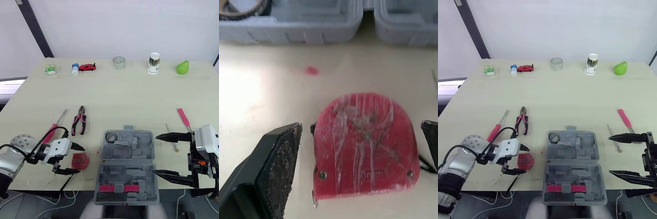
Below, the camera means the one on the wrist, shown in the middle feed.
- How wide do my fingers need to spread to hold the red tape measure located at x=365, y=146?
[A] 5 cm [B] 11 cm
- [A] 5 cm
